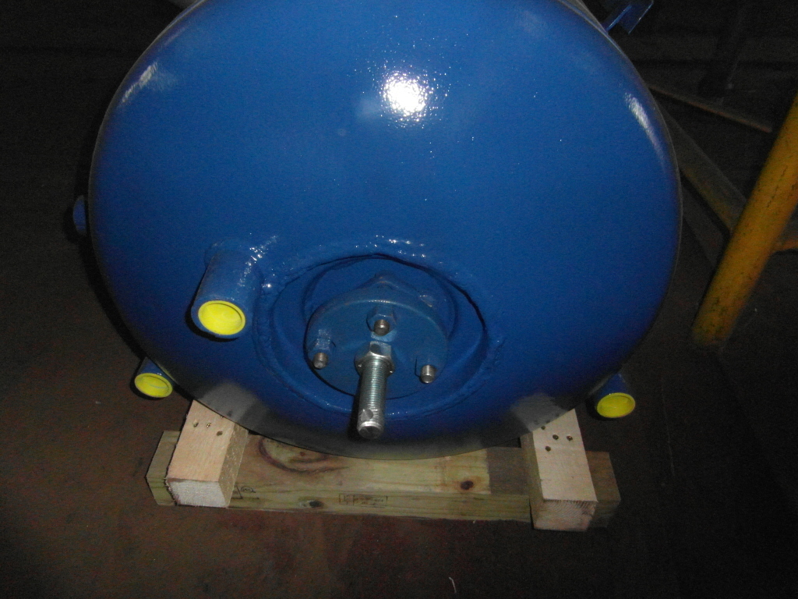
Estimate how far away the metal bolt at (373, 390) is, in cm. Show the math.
Endpoints: (378, 345), (363, 438)
True size ≈ 10.8 cm
Size in the image = √((378 - 363)² + (438 - 345)²) = 94 px
Focal length ≈ 550 px
Distance from the camera = focal length × true size / size in the image = 550 × 10.8 / 94 = 63.2 cm
